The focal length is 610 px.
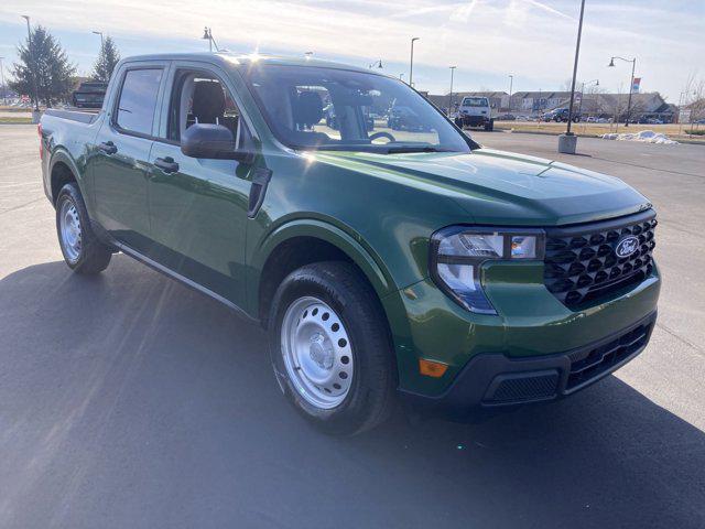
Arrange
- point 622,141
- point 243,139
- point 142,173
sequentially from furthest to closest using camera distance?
point 622,141 → point 142,173 → point 243,139

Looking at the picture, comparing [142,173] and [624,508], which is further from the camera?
[142,173]

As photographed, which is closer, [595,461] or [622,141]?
[595,461]

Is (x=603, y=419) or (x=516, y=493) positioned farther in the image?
(x=603, y=419)

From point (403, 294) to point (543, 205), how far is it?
714 mm

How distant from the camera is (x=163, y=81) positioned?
13.8 ft

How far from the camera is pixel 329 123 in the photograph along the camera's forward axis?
3.78 meters

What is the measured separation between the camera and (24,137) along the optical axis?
23.2 metres

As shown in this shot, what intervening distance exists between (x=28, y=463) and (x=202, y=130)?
5.94 feet

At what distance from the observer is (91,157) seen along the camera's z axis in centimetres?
496

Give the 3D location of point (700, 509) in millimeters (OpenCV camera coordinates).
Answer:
(1501, 1059, 2615)

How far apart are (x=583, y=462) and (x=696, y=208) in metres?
9.22

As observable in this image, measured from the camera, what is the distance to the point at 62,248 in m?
5.78

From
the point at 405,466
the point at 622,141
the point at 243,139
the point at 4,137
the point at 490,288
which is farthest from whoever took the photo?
the point at 622,141

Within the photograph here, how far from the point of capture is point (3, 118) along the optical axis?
39062 mm

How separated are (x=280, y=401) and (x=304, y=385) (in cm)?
31

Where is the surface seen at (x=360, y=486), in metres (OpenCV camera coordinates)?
(0.04, 1.00, 2.72)

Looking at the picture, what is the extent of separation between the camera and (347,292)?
2.77 meters

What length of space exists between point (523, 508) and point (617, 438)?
2.82ft

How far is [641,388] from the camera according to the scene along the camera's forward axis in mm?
3709

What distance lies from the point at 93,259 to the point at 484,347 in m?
4.20

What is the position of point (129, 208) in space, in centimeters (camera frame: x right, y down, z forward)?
(-165, -41, 447)

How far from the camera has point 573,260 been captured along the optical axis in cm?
261
